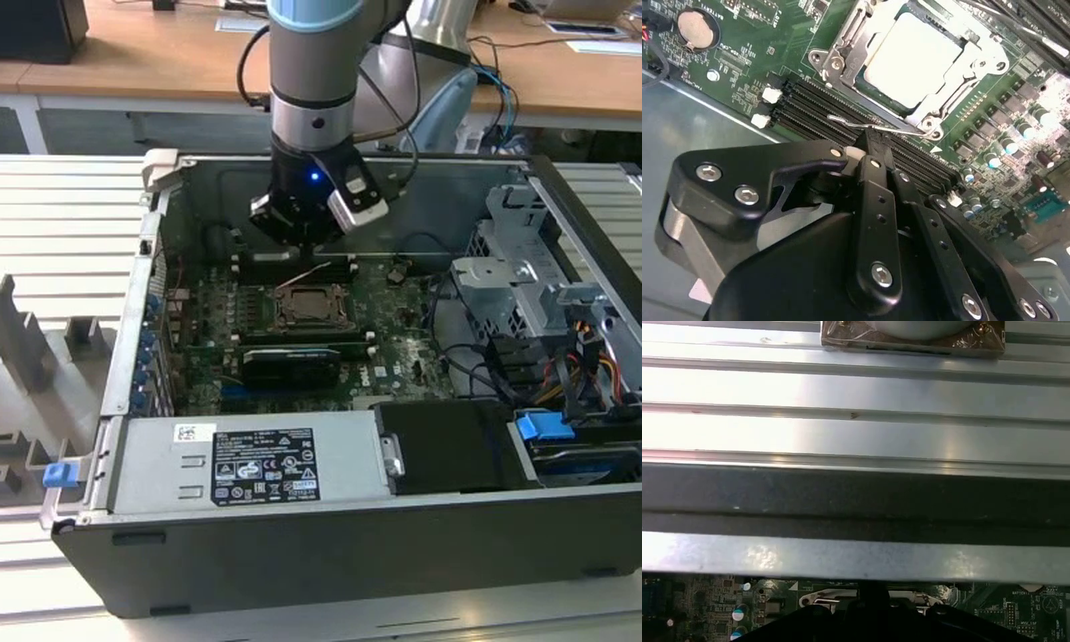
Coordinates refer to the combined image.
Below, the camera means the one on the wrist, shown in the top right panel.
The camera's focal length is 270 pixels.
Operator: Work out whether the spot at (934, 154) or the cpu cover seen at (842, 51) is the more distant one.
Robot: The spot at (934, 154) is the more distant one.
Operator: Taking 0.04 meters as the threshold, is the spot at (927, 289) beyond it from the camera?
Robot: yes
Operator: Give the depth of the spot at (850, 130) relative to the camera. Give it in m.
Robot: Close to 0.185 meters.
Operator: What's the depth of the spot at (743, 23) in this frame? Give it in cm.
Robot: 15.2 centimeters from the camera.
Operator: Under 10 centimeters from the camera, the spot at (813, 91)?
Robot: no
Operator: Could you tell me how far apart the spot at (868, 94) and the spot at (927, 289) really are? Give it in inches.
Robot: About 4.9 inches, straight-line.
